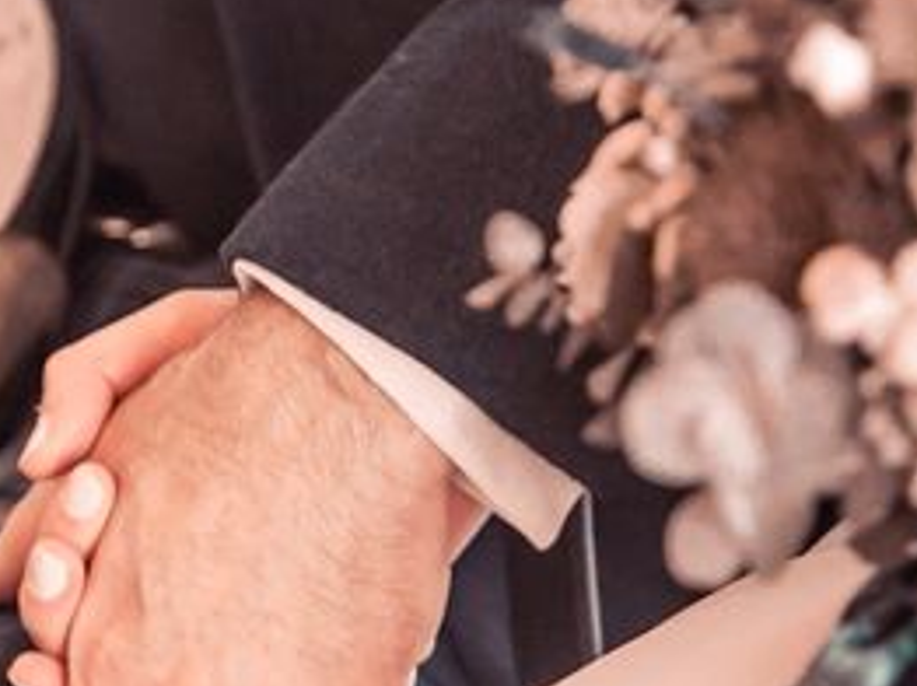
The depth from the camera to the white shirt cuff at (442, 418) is 72.3 centimetres.
